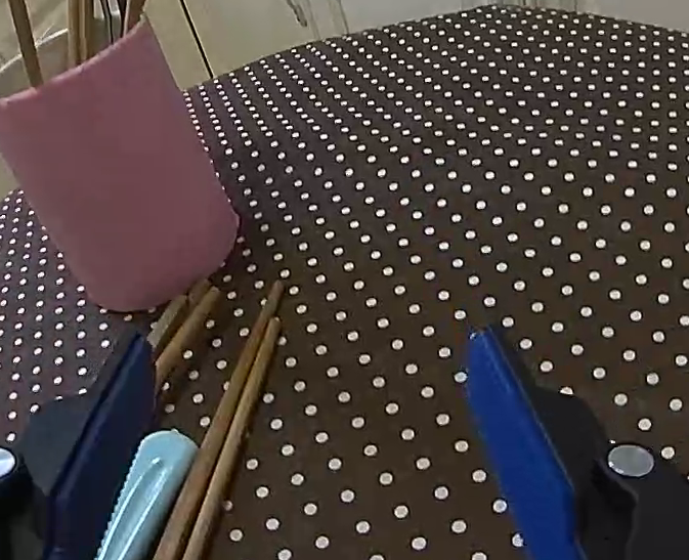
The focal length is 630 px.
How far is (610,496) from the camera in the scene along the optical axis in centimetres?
7.7

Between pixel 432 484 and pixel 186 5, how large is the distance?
1253mm

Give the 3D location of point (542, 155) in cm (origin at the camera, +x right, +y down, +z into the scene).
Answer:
(8.9, -5.4, 27.1)

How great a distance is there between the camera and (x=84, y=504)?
81mm

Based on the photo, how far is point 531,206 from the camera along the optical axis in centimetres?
24.9

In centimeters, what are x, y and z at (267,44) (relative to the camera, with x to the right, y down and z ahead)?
(-14.1, -43.3, 110.7)

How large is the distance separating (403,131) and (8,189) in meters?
1.032

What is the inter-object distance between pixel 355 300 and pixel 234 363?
51mm

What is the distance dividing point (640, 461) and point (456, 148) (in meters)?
0.231

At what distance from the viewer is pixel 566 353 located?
195mm

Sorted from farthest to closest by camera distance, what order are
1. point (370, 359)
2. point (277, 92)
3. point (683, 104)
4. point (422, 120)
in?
point (277, 92) > point (422, 120) > point (683, 104) > point (370, 359)

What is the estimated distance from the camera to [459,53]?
366 mm

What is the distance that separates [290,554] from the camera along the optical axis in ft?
0.560

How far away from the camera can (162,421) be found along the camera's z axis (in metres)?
0.218

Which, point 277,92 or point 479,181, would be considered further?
point 277,92

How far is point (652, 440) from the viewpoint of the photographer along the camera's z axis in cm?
16.4

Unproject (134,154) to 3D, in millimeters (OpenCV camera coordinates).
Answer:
(-80, -47, 228)

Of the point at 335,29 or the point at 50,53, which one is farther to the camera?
the point at 335,29

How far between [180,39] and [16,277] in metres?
1.071

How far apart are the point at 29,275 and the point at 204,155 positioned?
13.2 centimetres

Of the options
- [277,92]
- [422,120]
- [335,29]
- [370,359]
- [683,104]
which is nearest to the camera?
[370,359]

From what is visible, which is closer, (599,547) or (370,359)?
(599,547)

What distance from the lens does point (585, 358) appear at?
0.191 meters
